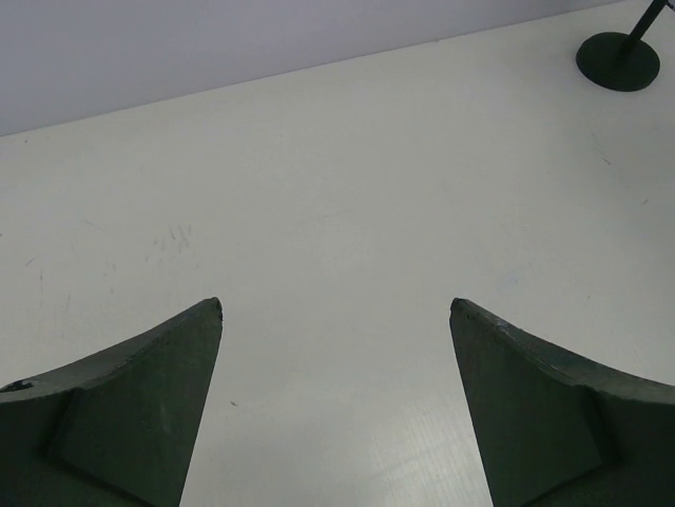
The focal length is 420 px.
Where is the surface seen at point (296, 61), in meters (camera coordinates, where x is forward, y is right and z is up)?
(0.598, -0.063, 0.288)

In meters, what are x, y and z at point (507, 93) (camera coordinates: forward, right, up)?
(0.582, 0.237, 0.236)

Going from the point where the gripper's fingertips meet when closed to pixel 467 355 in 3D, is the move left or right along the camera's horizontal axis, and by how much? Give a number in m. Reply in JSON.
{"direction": "right", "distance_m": 0.042}

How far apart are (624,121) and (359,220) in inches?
15.65

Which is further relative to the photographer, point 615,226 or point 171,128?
point 171,128

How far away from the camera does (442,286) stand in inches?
17.58

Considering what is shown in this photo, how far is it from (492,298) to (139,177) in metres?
0.45

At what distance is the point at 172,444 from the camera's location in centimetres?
10.6

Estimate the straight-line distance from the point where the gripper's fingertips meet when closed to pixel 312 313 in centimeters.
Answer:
28.7

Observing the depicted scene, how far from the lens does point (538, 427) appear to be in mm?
85

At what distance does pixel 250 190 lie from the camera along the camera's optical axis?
1.659ft

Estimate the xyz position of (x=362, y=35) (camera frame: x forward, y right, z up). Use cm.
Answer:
(59.5, 3.2, 32.5)

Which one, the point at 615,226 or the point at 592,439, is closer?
the point at 592,439

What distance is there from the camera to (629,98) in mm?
576

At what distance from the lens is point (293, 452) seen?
1.221 feet

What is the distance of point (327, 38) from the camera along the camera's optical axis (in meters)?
0.58

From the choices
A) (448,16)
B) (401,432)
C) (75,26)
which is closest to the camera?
(401,432)

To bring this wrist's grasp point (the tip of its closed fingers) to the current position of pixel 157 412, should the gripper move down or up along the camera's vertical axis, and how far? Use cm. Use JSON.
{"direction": "down", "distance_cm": 1.9}

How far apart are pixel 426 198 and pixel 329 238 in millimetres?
129

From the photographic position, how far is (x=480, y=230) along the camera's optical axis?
0.48 meters

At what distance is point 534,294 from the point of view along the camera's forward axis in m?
0.44

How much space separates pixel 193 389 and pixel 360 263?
0.35 m

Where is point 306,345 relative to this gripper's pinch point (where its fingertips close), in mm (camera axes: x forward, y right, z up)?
(268, -33, -69)

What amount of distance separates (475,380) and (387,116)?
0.50m

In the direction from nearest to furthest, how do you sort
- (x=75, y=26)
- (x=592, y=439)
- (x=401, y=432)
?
(x=592, y=439), (x=401, y=432), (x=75, y=26)

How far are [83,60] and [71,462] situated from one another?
58.5 cm

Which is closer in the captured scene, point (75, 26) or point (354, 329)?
point (354, 329)
